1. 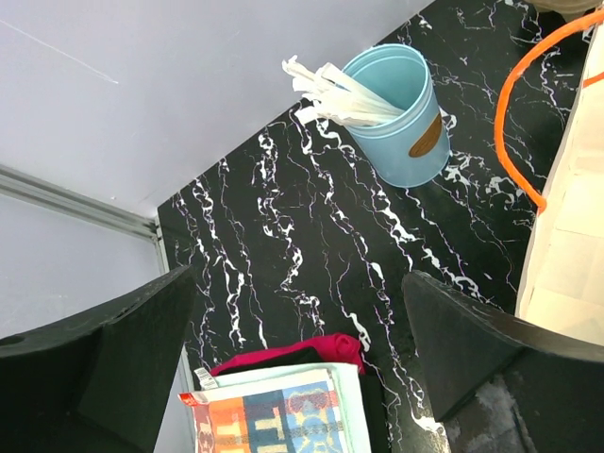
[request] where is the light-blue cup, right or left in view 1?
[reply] right
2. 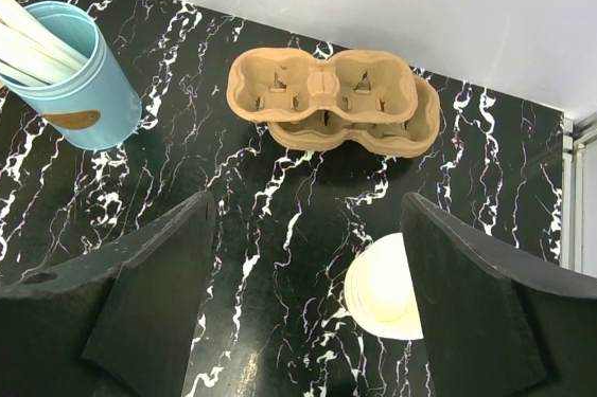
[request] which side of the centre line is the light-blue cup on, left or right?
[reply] left
